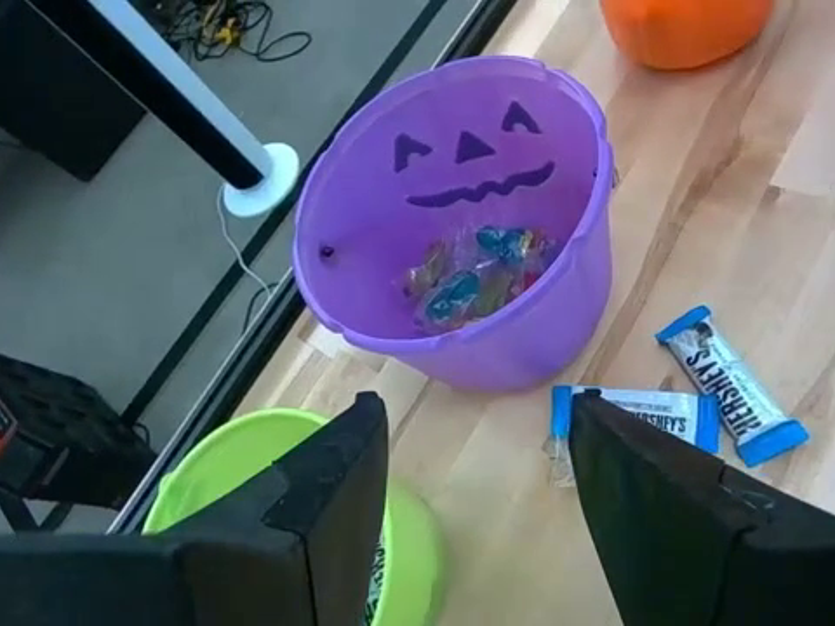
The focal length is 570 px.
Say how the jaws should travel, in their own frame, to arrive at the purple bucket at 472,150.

1.7 cm right / 3.3 cm up / 29.6 cm forward

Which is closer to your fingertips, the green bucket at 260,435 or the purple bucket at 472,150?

The green bucket

